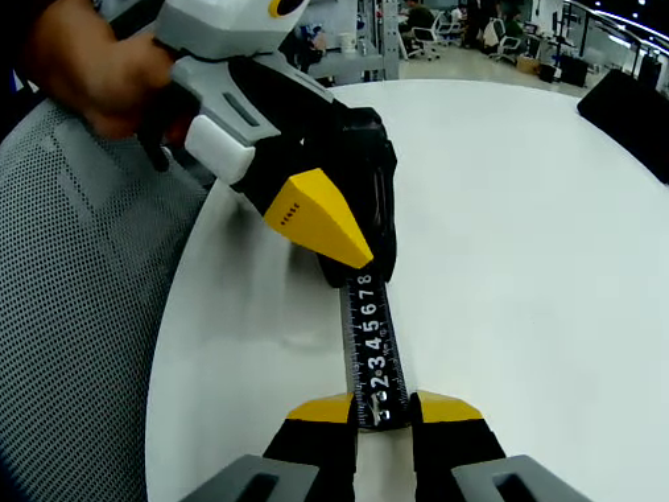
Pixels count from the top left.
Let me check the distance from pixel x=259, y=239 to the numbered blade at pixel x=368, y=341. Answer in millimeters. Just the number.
120
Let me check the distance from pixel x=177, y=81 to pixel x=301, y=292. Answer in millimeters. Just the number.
139
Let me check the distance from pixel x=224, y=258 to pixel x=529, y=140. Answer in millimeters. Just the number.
340
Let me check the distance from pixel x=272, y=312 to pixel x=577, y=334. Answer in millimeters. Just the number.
186
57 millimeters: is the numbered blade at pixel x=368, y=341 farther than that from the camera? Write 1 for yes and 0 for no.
1
